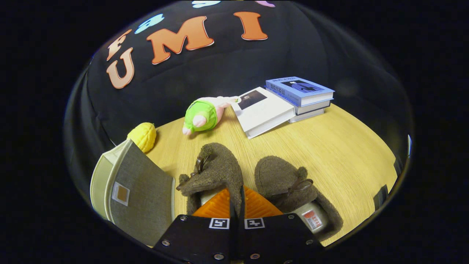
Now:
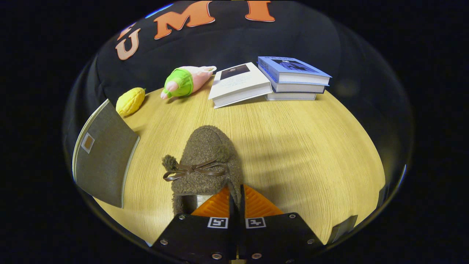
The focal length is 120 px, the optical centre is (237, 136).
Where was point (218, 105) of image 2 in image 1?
[253, 135]
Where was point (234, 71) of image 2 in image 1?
[249, 98]
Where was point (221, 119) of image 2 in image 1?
[262, 148]
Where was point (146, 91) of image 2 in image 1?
[155, 125]
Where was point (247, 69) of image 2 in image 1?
[263, 96]
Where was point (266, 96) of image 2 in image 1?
[290, 119]
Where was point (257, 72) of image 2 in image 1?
[274, 97]
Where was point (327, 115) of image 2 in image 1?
[338, 124]
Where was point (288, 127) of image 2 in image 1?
[318, 143]
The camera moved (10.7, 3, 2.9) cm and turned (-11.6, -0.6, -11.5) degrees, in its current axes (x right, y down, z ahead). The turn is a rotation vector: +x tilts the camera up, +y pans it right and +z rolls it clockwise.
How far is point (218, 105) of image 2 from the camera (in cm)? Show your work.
In image 1: (253, 135)
Lens distortion: too large to triangulate
Depth ≈ 31.6 cm
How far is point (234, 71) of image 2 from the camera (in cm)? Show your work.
In image 1: (249, 98)
Lens distortion: too large to triangulate
Depth ≈ 39.1 cm
